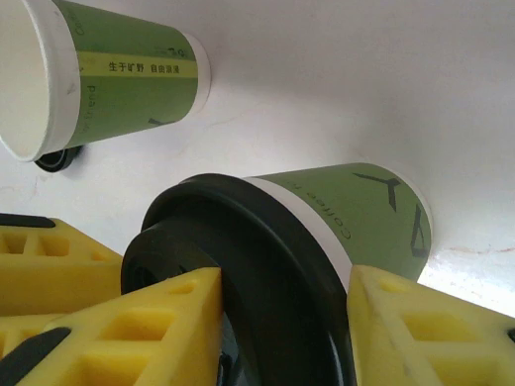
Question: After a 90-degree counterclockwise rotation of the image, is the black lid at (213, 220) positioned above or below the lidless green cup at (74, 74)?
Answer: above

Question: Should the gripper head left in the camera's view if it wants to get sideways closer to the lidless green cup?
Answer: yes

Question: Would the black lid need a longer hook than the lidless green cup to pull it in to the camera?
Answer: no

